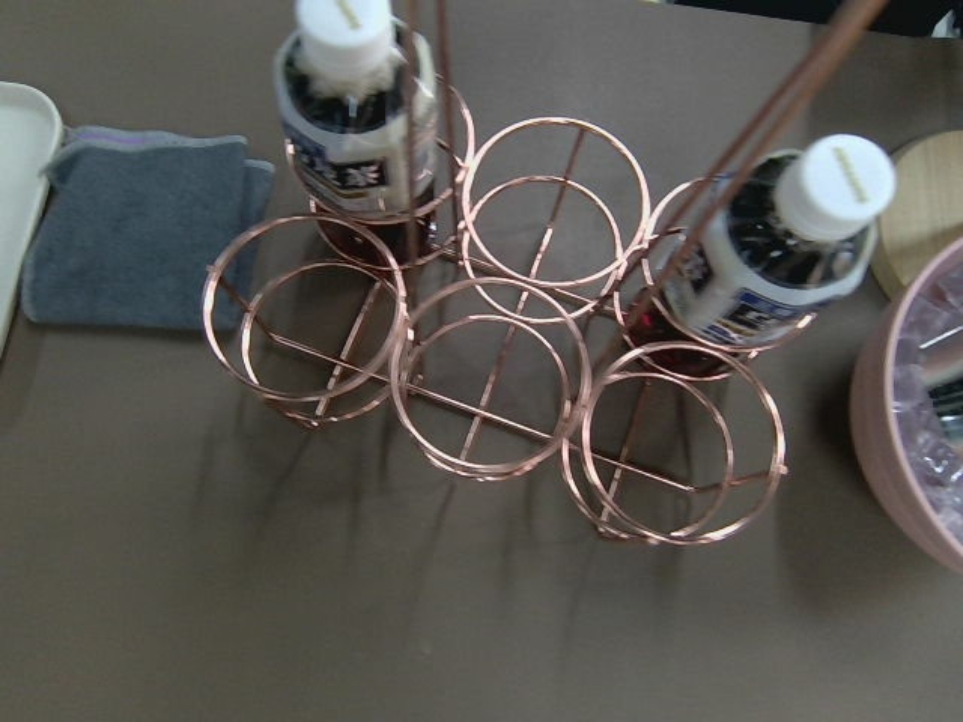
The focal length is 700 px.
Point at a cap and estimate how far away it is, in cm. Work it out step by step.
Location: (837, 187)
Edge pixels: (803, 154), (867, 224)
Size in pixels = √((867 − 803)² + (224 − 154)²) = 95 px
Physical size ≈ 2.9 cm
Depth = focal length × physical size ÷ size in pixels = 700 × 2.9 ÷ 95 = 21.4 cm
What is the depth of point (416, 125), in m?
0.267
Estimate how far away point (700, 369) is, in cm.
37.3
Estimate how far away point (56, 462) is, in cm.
39.3
